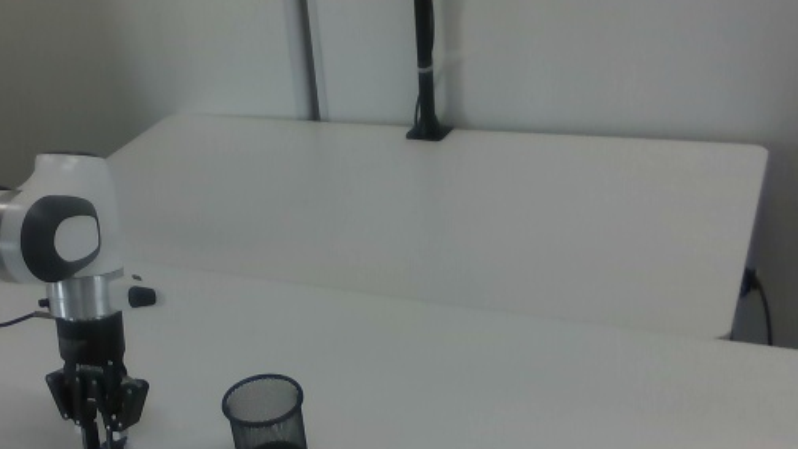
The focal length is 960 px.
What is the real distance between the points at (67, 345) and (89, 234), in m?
0.146
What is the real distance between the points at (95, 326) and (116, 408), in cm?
10.9
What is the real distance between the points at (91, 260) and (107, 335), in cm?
8.9
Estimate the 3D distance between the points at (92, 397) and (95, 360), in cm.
6.0
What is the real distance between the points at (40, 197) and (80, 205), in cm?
4.8
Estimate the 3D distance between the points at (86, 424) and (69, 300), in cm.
17.0
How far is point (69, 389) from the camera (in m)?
1.158
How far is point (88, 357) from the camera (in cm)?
108.2
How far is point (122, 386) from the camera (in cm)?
110.4
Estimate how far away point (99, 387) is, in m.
1.104
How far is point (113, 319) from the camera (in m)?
1.095
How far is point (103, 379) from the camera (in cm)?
110.7
